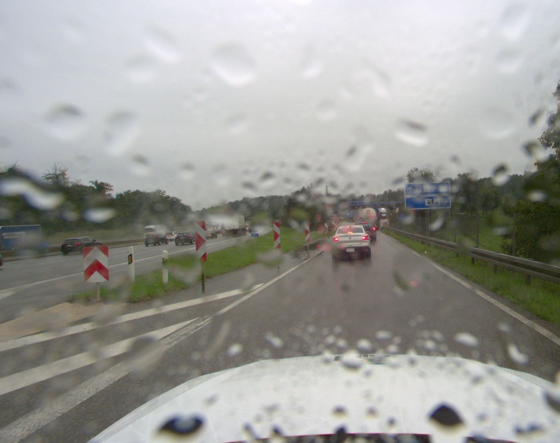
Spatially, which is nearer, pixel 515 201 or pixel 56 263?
pixel 56 263

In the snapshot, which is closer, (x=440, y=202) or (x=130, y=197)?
(x=130, y=197)

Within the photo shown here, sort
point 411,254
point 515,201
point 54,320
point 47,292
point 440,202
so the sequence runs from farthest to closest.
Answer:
1. point 440,202
2. point 411,254
3. point 515,201
4. point 47,292
5. point 54,320

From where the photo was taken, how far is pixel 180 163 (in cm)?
897

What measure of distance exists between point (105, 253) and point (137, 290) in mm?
1058

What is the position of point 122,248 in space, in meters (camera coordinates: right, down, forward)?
(-3.24, 0.57, 8.44)

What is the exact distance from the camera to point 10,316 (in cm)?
756

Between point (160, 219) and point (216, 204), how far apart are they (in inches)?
50.5

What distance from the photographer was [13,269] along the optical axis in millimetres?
7821

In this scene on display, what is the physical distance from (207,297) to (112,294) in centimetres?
188

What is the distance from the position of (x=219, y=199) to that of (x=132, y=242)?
207 centimetres

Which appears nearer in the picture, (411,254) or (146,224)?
(146,224)

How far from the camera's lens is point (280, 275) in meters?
11.3

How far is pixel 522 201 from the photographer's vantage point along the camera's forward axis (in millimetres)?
9075

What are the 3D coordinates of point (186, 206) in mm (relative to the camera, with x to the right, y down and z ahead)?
(-2120, -368, 9114)

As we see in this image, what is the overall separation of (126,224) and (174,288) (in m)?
1.97

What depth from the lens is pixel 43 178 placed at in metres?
8.05

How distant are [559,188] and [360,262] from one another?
8.08 metres

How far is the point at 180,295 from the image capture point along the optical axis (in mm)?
8802

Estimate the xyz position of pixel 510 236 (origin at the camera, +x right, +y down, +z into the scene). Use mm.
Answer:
(7496, 478, 9883)

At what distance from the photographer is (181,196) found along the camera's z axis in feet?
29.9

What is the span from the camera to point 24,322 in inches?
272

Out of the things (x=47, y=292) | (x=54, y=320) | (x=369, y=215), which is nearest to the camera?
(x=54, y=320)
